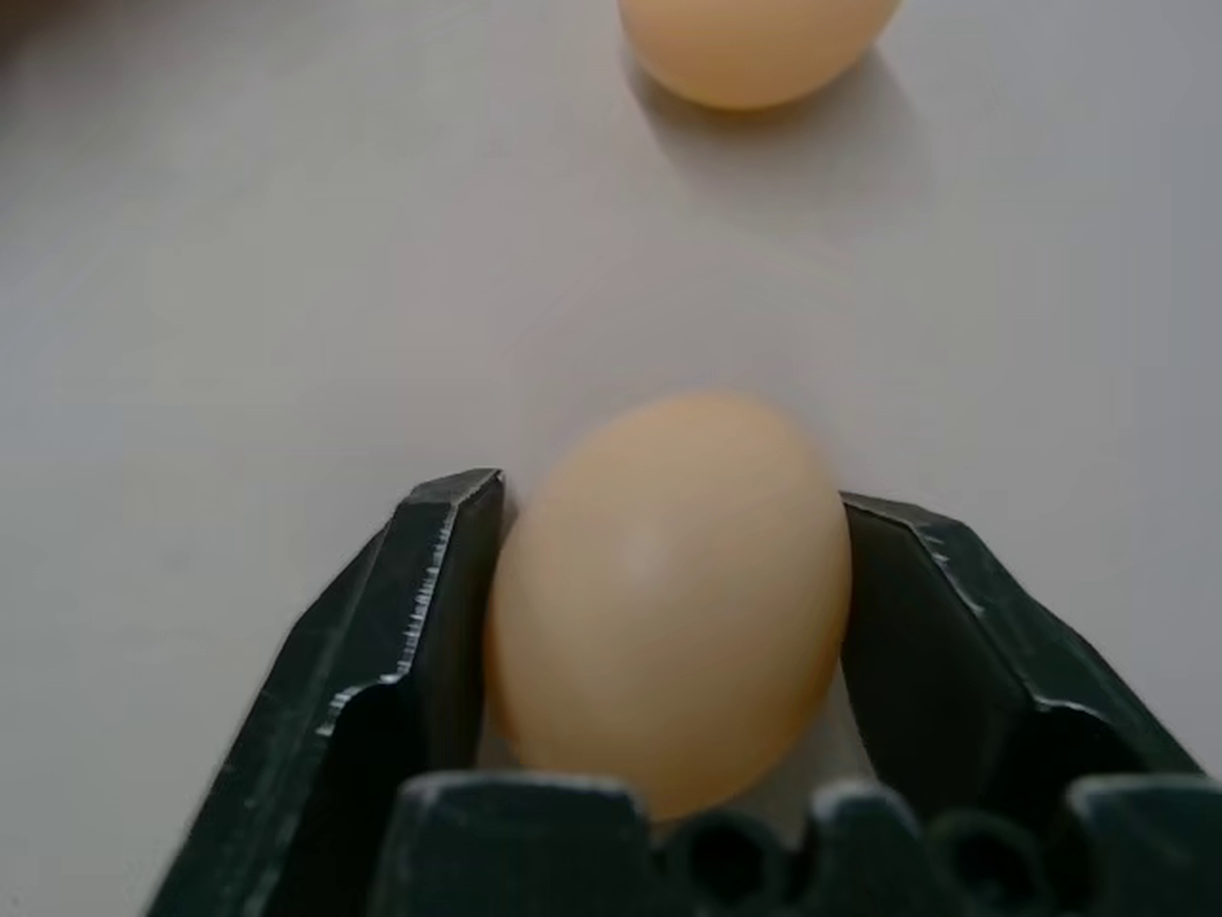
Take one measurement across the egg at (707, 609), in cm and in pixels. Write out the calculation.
Real span ≈ 3.8 cm
Edges: (511, 532), (836, 660)
Span in pixels = sqrt((836 - 511)^2 + (660 - 532)^2) = 349 px
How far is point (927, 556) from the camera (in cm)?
7.3
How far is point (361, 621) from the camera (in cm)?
6.4
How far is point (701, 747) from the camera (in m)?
0.073
